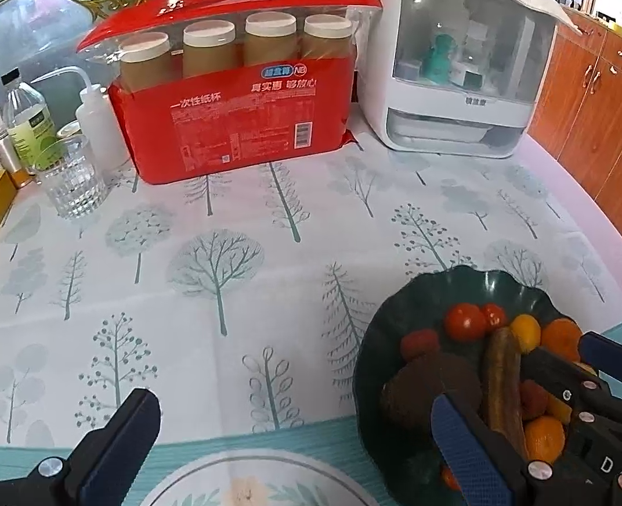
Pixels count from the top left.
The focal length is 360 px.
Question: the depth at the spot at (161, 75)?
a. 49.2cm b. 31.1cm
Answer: b

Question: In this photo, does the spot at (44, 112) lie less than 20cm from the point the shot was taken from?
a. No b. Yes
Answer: a

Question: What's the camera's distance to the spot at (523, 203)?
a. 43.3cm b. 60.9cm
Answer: a

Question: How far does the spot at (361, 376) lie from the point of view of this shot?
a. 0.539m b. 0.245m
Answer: b

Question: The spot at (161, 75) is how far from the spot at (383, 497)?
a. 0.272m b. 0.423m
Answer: b

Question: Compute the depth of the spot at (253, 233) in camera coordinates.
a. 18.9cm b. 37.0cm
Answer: b

